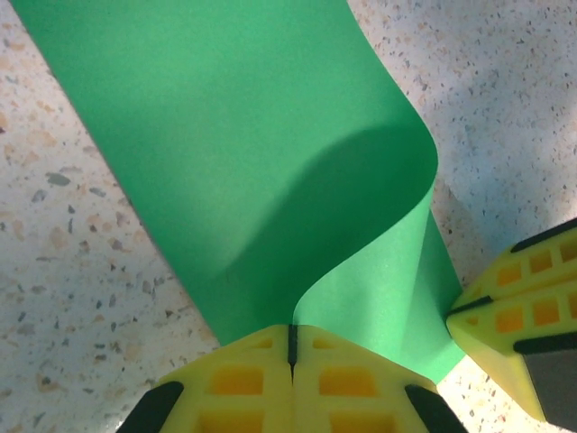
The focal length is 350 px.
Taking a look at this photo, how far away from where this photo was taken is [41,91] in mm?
86

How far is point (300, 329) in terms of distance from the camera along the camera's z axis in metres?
0.085

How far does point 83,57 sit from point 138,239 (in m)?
0.049

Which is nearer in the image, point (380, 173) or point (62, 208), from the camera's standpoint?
point (62, 208)

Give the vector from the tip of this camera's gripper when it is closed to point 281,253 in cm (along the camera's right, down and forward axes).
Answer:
(-0.3, -2.2, 2.1)

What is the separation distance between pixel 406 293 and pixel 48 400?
0.111 m

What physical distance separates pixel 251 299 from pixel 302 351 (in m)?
0.039

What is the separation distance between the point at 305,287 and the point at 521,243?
0.300ft

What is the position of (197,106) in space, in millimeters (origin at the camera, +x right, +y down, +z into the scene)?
(-26, -32, 101)

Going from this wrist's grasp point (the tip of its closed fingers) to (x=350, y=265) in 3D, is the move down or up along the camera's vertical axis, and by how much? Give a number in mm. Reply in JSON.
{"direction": "up", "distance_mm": 18}

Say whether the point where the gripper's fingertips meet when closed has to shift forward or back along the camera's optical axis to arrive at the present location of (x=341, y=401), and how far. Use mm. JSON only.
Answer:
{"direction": "back", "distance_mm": 36}

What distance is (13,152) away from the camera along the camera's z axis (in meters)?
0.084

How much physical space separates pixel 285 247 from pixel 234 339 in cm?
3.3

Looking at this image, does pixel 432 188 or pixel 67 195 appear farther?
pixel 432 188

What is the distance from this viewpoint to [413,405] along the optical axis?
0.056 m

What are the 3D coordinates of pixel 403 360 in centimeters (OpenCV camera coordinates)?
(4.5, 5.6, 13.6)

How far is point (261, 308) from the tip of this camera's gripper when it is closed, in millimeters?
21

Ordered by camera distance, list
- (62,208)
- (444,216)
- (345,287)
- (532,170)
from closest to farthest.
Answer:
(62,208)
(345,287)
(444,216)
(532,170)

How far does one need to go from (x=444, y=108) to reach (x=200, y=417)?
139mm

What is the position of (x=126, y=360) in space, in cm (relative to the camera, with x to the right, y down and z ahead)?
(-4.4, 4.0, 9.6)

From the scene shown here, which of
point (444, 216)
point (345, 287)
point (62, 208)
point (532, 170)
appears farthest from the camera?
point (532, 170)

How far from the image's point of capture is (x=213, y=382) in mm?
66

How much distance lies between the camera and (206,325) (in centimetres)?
10.5

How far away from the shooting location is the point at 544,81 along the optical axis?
169 mm

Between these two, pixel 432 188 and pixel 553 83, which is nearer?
pixel 432 188

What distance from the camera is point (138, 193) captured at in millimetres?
95

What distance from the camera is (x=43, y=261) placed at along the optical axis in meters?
0.087
